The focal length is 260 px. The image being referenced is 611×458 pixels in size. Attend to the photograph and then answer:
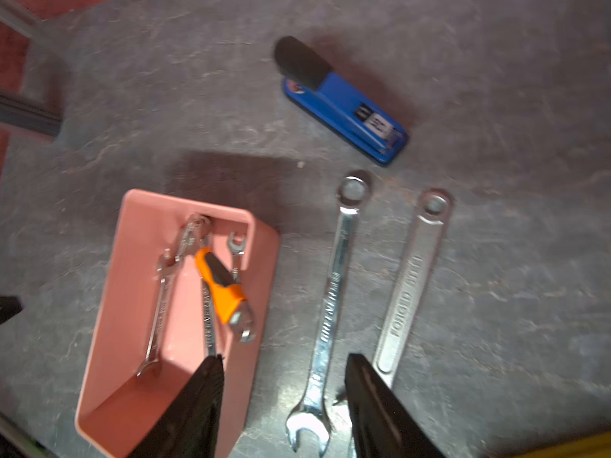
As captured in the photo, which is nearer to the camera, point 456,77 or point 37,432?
point 456,77

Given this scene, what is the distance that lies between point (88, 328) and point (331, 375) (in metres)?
0.37

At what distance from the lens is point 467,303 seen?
23.7 centimetres

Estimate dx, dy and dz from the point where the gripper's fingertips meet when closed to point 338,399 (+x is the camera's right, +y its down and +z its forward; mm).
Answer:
(40, 105, 161)

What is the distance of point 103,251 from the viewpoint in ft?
1.21

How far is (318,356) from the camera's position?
261 mm

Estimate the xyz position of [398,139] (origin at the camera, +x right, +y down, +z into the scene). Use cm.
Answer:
(8.5, -7.8, 24.8)

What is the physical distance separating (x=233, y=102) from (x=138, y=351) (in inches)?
12.36

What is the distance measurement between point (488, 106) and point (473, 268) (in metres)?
0.14

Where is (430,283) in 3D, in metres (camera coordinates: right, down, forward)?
(0.111, 0.046, 0.246)

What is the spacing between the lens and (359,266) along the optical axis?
0.26 metres

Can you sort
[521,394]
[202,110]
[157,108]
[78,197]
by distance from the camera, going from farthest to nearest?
[78,197]
[157,108]
[202,110]
[521,394]

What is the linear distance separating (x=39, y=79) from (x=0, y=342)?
0.48 meters

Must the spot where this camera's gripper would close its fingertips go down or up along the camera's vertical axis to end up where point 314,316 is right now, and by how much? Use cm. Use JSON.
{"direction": "down", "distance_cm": 3.6}

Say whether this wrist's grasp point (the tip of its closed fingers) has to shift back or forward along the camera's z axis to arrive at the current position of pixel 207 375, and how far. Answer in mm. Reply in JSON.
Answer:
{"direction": "back", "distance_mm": 17}

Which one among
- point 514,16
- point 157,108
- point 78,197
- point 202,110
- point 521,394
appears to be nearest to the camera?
point 521,394

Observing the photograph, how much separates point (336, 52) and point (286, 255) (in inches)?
8.74

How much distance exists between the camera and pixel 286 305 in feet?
0.92

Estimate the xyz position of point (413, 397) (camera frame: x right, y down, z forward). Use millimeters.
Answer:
(94, 139, 240)

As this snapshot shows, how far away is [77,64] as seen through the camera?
1.428 feet

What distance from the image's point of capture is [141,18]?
397mm

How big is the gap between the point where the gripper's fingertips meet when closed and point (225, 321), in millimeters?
105

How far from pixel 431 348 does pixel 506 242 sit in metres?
0.10

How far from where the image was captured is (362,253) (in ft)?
0.87

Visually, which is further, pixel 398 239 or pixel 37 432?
pixel 37 432

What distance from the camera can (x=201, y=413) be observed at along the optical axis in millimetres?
68
